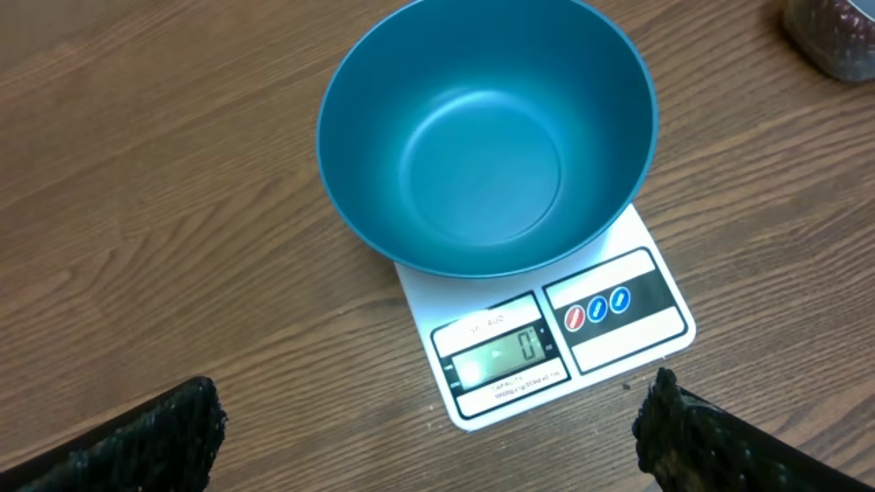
For pointing at the blue bowl at (490, 114), the required shift in the wrist image is up.
The gap from the gripper tips to the scale at (533, 334) is around 0.179 m.
The side-to-side move that centers the gripper on the round blue button at (596, 309) is 0.094 m to the right.
Ignoring sideways offset, the blue bowl at (490, 114) is ahead of the fingertips along the tool axis by 0.229 m.
The left/right displacement of the blue bowl at (490, 114) relative to the tool tip is 0.034 m to the right.
